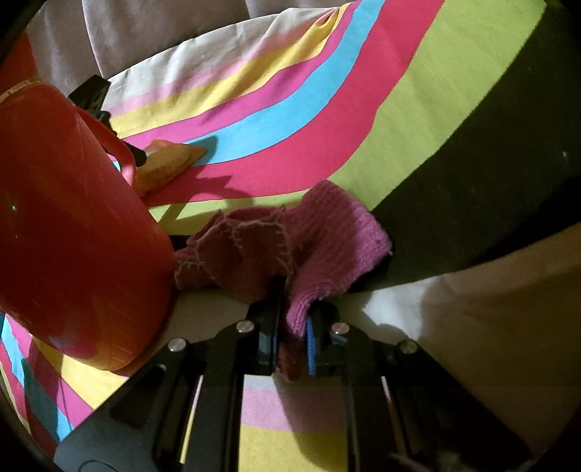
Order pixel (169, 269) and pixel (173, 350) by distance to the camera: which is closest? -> pixel (173, 350)
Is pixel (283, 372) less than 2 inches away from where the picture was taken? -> Nope
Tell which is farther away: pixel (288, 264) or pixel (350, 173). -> Pixel (350, 173), I'd say.
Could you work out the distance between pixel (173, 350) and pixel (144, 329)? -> Just about 2.2 inches.
